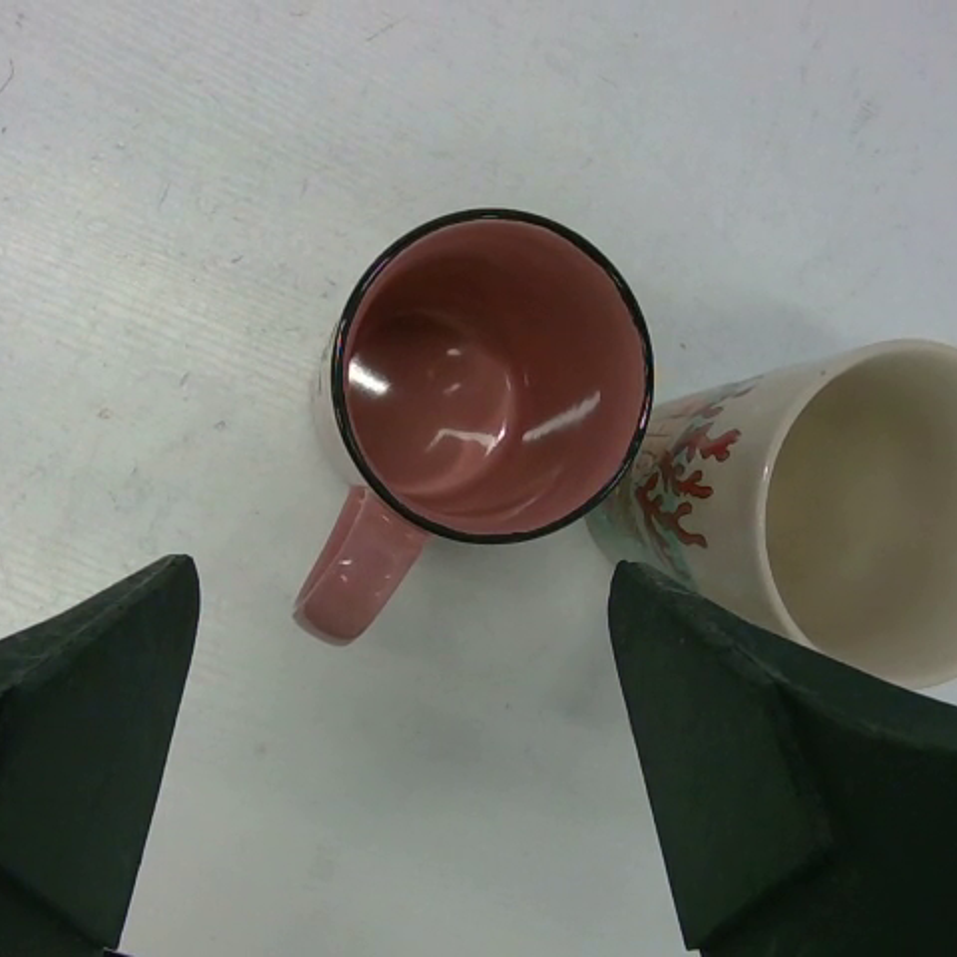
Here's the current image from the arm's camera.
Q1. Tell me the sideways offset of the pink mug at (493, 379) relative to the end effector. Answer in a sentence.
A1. With respect to the gripper tips, the lateral displacement of the pink mug at (493, 379) is 33mm right.

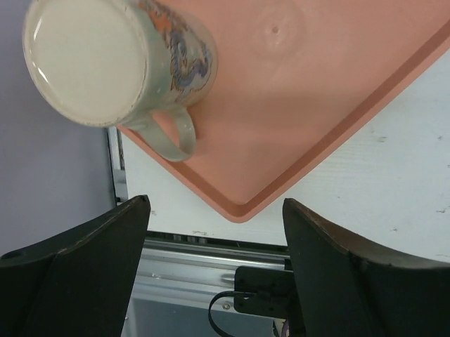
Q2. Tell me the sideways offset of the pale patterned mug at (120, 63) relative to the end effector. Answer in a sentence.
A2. With respect to the gripper tips, the lateral displacement of the pale patterned mug at (120, 63) is 48mm left.

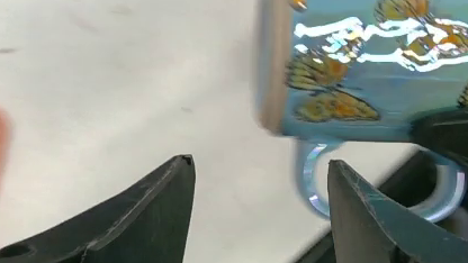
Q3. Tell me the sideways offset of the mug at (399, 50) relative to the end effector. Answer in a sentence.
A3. With respect to the gripper tips, the lateral displacement of the mug at (399, 50) is 55mm right.

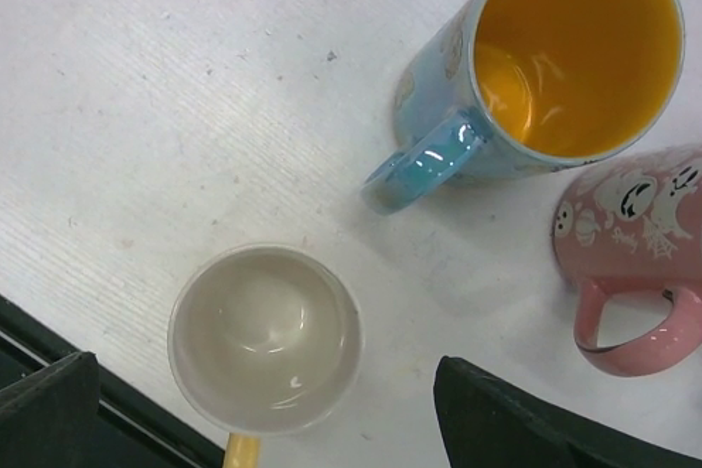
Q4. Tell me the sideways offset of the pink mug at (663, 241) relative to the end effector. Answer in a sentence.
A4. With respect to the gripper tips, the lateral displacement of the pink mug at (663, 241) is 167mm right.

